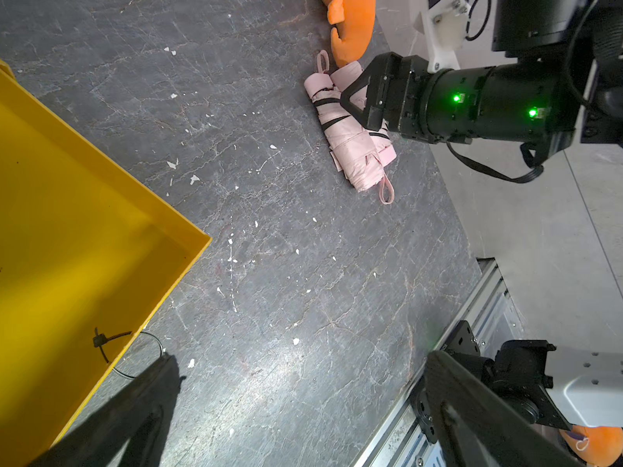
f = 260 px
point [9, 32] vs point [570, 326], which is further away point [570, 326]
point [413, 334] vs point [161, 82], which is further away point [413, 334]
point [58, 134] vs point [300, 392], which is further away point [300, 392]
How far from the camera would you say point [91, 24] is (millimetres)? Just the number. 240
